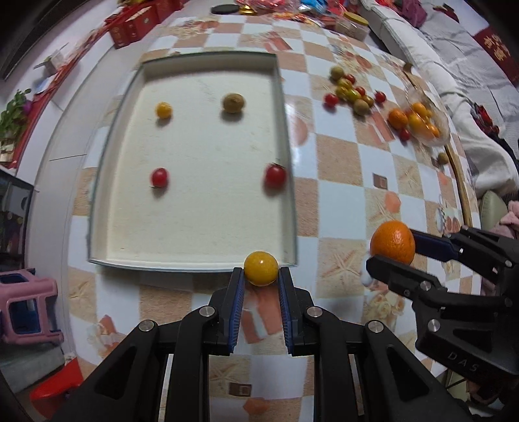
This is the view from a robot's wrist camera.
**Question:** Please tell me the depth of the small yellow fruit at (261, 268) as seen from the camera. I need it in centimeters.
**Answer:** 11.6 cm

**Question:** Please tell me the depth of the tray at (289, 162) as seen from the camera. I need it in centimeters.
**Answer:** 19.1 cm

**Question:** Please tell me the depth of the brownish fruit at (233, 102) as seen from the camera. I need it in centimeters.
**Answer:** 20.4 cm

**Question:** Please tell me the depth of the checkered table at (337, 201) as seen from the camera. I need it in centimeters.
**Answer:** 22.3 cm

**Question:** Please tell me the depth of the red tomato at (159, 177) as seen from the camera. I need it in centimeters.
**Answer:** 18.6 cm

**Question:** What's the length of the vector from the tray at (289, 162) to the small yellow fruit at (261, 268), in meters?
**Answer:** 0.117 m

